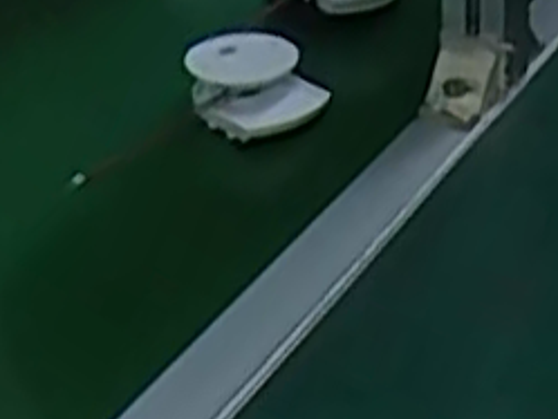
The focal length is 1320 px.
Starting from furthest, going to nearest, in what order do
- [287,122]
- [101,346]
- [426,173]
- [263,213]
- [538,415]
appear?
[101,346] > [263,213] > [287,122] > [426,173] > [538,415]

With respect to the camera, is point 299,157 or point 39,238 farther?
point 39,238

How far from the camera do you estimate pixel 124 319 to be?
40.12 inches

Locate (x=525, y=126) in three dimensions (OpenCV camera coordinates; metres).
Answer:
(0.132, -0.045, 0.697)

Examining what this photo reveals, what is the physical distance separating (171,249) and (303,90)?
231 mm

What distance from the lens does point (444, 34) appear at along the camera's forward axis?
777 mm

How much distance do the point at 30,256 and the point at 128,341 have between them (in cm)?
11.3

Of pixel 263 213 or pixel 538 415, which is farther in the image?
pixel 263 213

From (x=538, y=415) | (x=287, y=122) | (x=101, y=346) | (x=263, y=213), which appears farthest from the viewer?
(x=101, y=346)

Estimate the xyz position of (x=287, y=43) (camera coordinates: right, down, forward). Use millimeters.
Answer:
(5, -96, 766)

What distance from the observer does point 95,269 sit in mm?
1018

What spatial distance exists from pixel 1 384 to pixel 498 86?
543 millimetres

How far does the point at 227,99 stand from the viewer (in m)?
0.752

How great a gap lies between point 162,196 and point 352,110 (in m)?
0.214

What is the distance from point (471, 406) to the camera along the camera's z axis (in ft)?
1.772

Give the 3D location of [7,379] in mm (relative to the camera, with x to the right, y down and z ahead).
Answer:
(-221, 139, 1105)

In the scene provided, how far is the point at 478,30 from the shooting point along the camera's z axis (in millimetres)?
755

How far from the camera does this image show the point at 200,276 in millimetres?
951

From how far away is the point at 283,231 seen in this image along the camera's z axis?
0.876 metres

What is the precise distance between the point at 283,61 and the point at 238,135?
5.8 cm

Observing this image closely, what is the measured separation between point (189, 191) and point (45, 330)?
22.8cm

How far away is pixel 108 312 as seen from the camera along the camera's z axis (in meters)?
1.025

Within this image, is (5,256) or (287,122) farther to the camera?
(5,256)
